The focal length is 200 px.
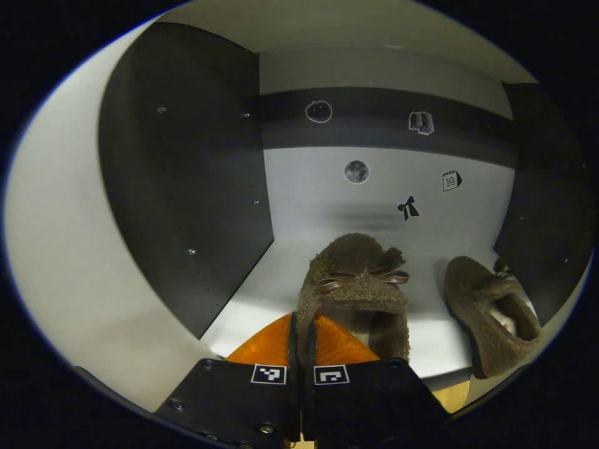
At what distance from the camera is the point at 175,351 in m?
0.12

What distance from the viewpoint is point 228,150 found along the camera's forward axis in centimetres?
23.8

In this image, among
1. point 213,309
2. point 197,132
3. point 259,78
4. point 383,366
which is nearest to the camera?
point 383,366

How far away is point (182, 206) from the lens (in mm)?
172

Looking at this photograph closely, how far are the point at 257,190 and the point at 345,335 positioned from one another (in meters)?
0.28

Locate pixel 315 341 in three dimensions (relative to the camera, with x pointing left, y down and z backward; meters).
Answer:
(-0.008, 0.075, -0.094)

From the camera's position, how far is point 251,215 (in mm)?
314

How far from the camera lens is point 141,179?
0.12 m

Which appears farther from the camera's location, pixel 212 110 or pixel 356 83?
pixel 356 83

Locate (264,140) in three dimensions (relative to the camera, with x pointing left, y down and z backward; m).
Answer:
(0.063, -0.169, -0.319)

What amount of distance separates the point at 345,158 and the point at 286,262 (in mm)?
227

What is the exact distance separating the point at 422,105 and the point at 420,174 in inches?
5.50

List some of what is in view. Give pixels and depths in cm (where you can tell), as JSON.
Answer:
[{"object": "shelf", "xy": [259, 299], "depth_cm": 26.4}, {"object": "fuzzy brown shoe", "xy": [356, 290]}]

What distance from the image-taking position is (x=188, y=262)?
0.18m

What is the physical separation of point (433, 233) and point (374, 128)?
239mm

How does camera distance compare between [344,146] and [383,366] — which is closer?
[383,366]

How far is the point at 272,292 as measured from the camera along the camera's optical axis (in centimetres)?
27.8

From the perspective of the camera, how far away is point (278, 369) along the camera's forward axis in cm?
6.3
